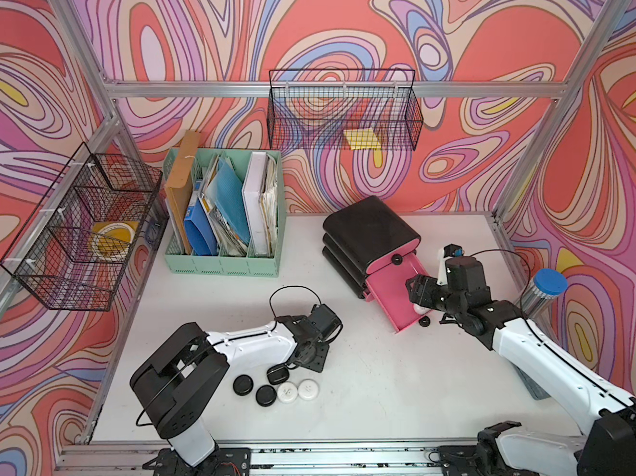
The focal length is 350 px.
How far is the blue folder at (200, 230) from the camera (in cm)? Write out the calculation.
Endpoints: (192, 203), (208, 256)
Physical size ~ 16.0 cm
Size in pixels = sqrt((208 - 192)**2 + (256 - 203)**2) = 55 px
Depth = focal length * physical size / size in pixels = 350 * 16.0 / 55 = 101.8 cm
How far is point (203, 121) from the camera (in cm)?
99.9
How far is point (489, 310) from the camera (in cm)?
60.3
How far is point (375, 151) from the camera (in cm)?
109.6
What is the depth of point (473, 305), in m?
0.641
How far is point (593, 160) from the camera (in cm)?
84.1
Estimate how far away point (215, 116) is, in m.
0.987
